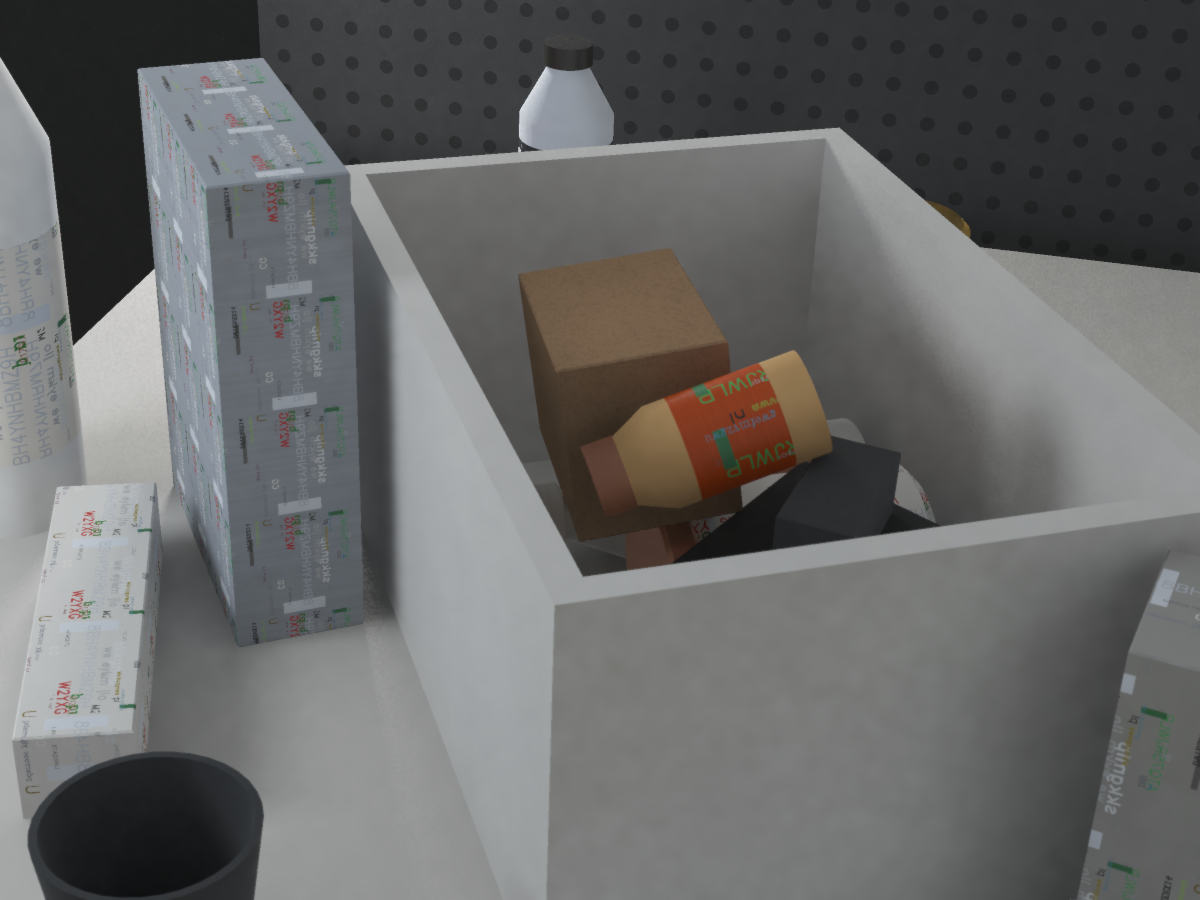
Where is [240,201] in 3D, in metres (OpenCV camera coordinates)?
(-0.142, -0.098, 0.756)

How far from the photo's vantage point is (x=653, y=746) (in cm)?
63.2

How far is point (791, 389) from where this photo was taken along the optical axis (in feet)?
2.421

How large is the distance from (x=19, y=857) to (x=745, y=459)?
0.317 m

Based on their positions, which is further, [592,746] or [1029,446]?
[1029,446]

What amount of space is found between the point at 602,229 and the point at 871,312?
5.45 inches

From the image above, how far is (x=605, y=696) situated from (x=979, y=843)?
0.175m

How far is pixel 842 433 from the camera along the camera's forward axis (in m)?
0.926

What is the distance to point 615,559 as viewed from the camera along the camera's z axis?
36.41 inches

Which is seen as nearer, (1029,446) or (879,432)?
(1029,446)

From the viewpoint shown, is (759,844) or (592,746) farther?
(759,844)

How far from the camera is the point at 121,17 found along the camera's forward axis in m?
2.009

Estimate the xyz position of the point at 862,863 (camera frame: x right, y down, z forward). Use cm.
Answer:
(9.4, 14.8, 68.9)

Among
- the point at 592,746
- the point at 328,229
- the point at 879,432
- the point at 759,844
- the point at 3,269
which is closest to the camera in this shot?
the point at 592,746

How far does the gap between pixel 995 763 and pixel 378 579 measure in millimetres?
336

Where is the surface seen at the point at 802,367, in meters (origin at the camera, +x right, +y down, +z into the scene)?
(0.078, -0.032, 0.742)

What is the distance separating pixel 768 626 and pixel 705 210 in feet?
1.259

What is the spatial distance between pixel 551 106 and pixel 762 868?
0.603 meters

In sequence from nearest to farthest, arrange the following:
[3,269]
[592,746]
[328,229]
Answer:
[592,746]
[328,229]
[3,269]

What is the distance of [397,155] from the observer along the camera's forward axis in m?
1.377

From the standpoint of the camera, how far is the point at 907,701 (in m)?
0.657

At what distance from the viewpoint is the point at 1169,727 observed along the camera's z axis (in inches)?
23.89

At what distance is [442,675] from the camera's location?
78.7 cm
